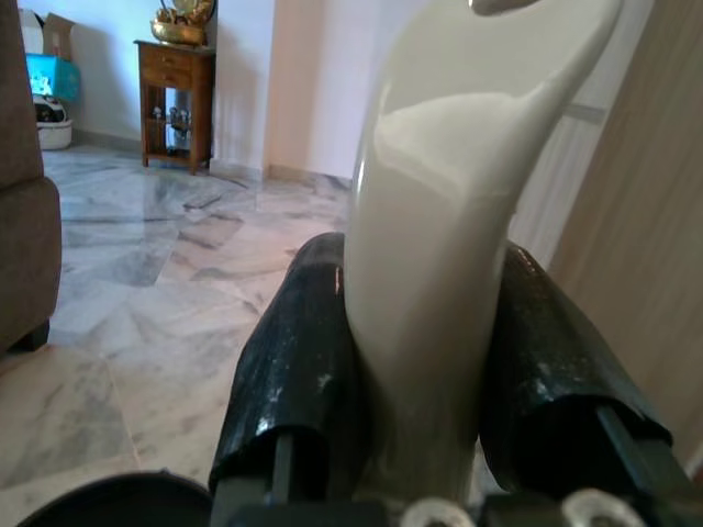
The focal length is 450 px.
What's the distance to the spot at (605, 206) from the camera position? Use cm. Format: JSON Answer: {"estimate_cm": 80.1}
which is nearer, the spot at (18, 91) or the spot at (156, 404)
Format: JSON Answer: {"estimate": "spot at (18, 91)"}
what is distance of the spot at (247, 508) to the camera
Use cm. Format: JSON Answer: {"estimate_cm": 9.3}
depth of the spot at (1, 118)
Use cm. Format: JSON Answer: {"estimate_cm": 82.9}
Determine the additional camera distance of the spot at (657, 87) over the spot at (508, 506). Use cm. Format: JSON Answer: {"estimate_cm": 65.3}
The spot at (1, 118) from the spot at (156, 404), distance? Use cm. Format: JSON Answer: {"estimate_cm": 66.6}
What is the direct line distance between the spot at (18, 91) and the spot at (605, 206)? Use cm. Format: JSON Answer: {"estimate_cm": 112.6}
